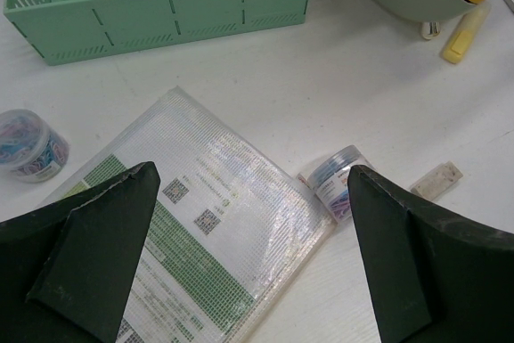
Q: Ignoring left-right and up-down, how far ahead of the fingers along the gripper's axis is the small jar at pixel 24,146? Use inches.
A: 4.4 inches.
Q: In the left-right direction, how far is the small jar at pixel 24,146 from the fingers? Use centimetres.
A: Left 22.1 centimetres.
